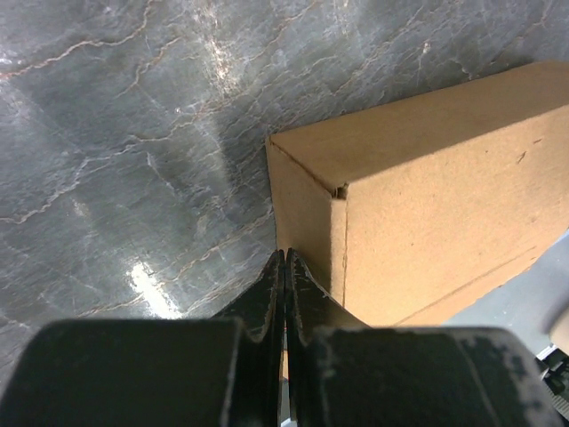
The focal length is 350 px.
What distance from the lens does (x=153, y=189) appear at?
0.129 meters

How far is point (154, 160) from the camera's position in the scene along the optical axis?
124mm

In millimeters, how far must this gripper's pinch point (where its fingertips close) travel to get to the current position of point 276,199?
26

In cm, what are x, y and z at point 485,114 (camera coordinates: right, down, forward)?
(7.9, -4.0, 14.0)

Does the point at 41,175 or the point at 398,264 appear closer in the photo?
the point at 41,175

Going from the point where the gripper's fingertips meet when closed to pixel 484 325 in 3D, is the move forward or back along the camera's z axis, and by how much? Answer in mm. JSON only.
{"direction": "forward", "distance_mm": 258}

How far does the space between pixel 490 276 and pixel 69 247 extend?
209mm

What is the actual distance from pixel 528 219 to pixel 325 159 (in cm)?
13.0

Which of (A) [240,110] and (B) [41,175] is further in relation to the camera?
(A) [240,110]

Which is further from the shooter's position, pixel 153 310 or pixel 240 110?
pixel 153 310

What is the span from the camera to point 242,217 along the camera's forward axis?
0.156 meters

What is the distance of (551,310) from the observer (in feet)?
1.701

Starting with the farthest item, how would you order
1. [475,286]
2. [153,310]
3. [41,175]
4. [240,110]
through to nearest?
[475,286], [153,310], [240,110], [41,175]

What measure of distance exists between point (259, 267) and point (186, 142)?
7.7 cm

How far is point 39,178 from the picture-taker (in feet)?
0.358

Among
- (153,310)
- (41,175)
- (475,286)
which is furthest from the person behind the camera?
(475,286)

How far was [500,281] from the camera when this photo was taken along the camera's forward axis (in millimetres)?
211

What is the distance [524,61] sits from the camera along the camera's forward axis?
0.196 meters

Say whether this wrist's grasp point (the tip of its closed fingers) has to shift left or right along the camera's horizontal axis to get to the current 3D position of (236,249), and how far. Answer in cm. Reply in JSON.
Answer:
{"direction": "left", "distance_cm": 2.3}

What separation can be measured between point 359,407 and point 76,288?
13.8 centimetres

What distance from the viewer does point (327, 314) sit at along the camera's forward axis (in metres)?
0.083

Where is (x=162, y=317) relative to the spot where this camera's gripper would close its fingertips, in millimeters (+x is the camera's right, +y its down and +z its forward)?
(-58, 29, 14)

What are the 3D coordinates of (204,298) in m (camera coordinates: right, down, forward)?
(-0.042, 0.041, 0.170)

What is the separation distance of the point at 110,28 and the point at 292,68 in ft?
0.202

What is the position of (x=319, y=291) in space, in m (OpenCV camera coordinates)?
(0.008, 0.022, 0.099)

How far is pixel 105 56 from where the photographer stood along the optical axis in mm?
101

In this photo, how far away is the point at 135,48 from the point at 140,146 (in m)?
0.031
